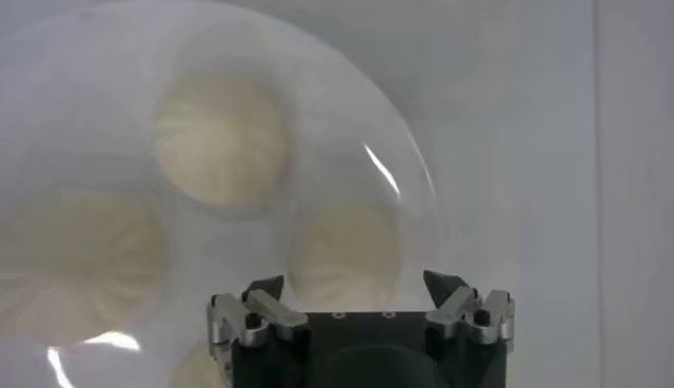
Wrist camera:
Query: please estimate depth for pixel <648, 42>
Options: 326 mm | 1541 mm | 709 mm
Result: 326 mm
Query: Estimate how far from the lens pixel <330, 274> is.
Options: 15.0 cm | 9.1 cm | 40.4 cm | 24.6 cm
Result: 24.6 cm
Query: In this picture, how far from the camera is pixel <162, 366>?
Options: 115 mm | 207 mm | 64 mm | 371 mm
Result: 207 mm
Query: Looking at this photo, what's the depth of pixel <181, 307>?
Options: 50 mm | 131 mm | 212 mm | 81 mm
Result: 212 mm
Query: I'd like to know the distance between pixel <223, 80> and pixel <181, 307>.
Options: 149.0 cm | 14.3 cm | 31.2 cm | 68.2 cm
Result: 14.3 cm
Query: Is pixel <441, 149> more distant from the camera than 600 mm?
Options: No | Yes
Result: No
